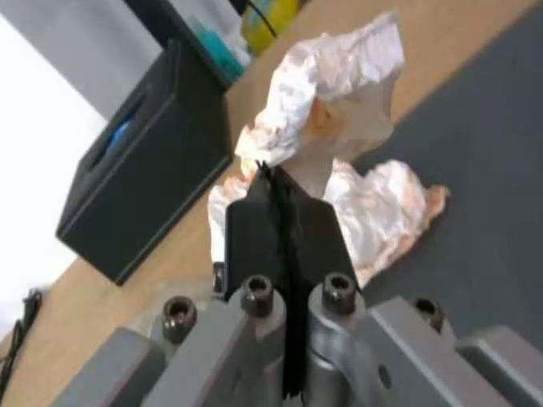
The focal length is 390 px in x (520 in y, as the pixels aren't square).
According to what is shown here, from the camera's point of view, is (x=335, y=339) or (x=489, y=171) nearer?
(x=335, y=339)

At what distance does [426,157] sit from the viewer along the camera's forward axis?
0.842 feet

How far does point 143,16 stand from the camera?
1.972ft

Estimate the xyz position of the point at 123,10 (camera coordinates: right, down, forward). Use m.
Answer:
(-0.278, -0.272, 0.699)

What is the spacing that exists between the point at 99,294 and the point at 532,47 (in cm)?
50.8

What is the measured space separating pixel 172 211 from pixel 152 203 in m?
0.025

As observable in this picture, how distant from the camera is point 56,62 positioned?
510 mm

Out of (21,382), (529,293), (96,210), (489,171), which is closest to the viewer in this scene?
(529,293)

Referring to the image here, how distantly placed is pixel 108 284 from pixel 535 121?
48.3 centimetres

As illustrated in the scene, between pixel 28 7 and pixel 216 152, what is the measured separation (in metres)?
0.329

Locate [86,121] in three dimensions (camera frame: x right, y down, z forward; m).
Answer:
(-0.270, -0.090, 0.544)

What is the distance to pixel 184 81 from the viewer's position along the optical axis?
42.4cm

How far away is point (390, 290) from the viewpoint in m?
0.232

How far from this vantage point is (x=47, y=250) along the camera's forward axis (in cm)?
65.6

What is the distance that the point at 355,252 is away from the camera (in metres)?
0.230

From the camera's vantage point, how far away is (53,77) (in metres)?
0.507

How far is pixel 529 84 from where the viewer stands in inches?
9.15

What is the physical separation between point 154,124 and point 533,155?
31.5 cm

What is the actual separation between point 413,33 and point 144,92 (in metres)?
0.294

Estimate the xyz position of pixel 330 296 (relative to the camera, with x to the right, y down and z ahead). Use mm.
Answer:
(14, 16, 92)

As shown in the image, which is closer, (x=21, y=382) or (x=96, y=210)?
(x=96, y=210)

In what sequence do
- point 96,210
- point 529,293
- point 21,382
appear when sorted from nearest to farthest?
point 529,293 → point 96,210 → point 21,382
